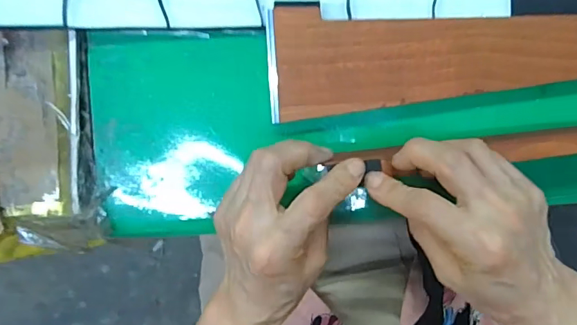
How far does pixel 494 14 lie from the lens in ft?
1.067

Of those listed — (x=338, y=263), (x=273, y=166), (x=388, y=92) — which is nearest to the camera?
(x=273, y=166)

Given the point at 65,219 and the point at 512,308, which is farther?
the point at 65,219

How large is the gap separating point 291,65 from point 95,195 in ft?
0.532

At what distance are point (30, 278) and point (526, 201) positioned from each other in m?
1.029

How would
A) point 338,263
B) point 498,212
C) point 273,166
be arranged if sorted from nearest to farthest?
point 498,212 < point 273,166 < point 338,263

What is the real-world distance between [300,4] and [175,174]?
0.497ft

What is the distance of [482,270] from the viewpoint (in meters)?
0.221

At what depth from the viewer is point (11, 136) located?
13.34 inches

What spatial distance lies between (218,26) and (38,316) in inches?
36.42

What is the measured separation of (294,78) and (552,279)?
205 millimetres

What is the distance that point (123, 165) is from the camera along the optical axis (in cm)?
34.2

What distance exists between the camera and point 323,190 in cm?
23.7

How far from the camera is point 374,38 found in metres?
0.311

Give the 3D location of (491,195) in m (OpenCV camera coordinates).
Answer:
(0.107, 0.017, 0.224)

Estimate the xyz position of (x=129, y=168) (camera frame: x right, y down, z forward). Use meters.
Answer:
(-0.109, 0.003, 0.342)

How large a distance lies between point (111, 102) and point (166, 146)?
1.88 inches

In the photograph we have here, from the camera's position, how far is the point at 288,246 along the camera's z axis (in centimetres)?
24.3

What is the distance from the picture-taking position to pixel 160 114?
342 mm

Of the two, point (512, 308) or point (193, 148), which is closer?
point (512, 308)

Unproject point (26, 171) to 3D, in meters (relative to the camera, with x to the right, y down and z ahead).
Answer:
(-0.175, 0.005, 0.340)

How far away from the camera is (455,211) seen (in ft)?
0.729
